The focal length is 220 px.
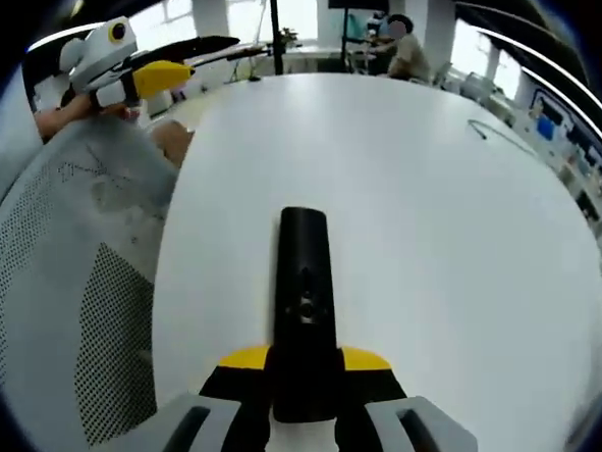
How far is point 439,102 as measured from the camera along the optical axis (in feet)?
1.664

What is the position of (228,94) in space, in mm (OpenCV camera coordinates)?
(-195, -361, 485)

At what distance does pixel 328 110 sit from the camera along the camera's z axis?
0.360 metres

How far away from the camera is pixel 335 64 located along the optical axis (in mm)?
1803

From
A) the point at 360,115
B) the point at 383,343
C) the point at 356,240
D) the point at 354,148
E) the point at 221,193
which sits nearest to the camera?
the point at 383,343

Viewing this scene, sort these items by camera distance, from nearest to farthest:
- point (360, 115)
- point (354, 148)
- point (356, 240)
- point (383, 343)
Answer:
1. point (383, 343)
2. point (356, 240)
3. point (354, 148)
4. point (360, 115)

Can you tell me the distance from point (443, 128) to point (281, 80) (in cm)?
47.8

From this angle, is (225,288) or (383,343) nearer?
(383,343)

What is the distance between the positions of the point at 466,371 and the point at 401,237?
12.9 cm

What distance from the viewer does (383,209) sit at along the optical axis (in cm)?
19.6

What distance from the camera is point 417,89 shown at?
0.588 m

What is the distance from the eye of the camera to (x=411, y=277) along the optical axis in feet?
0.496

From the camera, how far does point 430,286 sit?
0.475 ft

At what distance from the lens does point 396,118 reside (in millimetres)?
351

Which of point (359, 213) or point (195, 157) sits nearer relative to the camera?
point (359, 213)

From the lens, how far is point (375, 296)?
14.3cm

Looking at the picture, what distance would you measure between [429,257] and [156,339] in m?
0.233

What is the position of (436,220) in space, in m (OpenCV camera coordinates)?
(0.136, -0.008, 0.187)

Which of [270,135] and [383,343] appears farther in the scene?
[270,135]

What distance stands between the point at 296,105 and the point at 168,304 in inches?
15.56

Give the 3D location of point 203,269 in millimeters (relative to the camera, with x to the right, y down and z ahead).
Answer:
(-79, 34, 159)

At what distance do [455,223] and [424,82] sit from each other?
213.4cm

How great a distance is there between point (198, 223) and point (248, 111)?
11.28 inches
